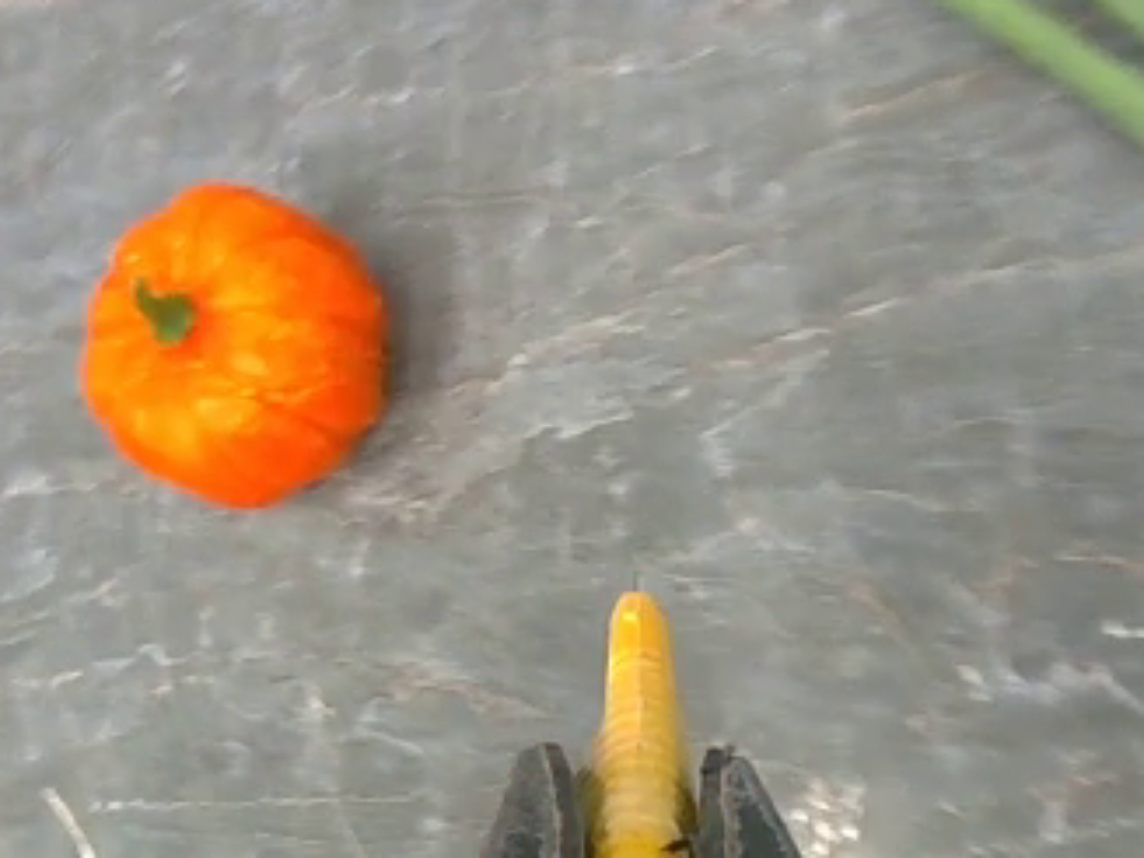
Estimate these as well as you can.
the small orange pumpkin, width
Use meters. Roughly is fine.
Answer: 0.08 metres
I'd like the distance from the camera to the small orange pumpkin. Use meters. Roughly is fine.
Answer: 0.32 metres
